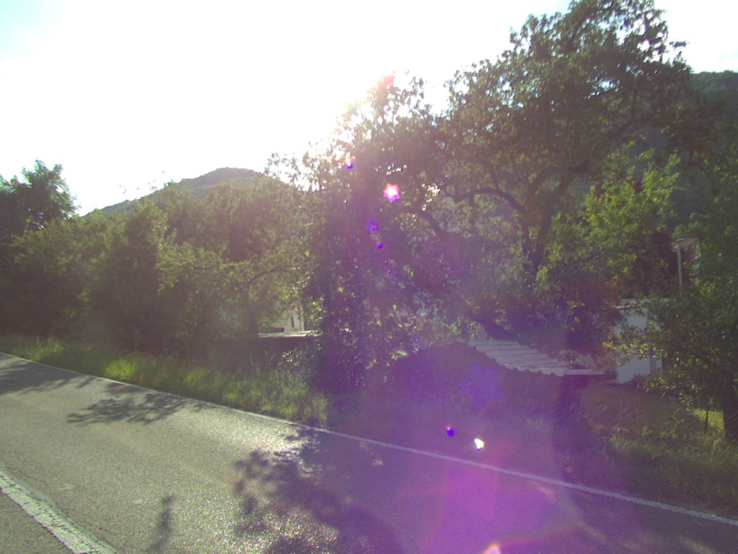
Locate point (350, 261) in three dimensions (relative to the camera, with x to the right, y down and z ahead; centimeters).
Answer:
(-29, -23, 908)

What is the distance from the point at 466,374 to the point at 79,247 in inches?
859

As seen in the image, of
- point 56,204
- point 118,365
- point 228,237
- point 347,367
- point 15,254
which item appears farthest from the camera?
point 56,204

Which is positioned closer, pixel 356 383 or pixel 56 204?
pixel 356 383

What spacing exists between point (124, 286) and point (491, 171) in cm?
1193

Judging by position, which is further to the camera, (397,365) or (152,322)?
(152,322)

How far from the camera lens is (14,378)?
1178 cm

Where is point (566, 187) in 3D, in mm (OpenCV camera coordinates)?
(4181, -1833, 11761)

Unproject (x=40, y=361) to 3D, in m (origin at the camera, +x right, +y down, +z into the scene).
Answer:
(-8.56, 2.15, 15.08)

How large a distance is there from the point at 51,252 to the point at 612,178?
73.7ft

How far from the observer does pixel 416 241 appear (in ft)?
31.9

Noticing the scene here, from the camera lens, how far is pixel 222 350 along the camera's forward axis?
538 inches

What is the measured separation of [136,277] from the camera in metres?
17.6

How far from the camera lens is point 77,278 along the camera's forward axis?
25382 millimetres

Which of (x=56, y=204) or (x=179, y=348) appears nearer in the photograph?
(x=179, y=348)

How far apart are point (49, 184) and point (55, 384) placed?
24.8 metres

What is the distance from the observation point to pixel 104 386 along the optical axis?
10.2 metres

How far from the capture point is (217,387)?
357 inches

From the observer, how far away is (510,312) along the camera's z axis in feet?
37.4

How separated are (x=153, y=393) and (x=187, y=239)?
49.0 ft

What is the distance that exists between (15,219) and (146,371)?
22413 millimetres

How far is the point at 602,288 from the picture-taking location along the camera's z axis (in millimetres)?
11505

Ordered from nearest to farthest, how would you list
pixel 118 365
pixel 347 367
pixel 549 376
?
pixel 549 376, pixel 347 367, pixel 118 365
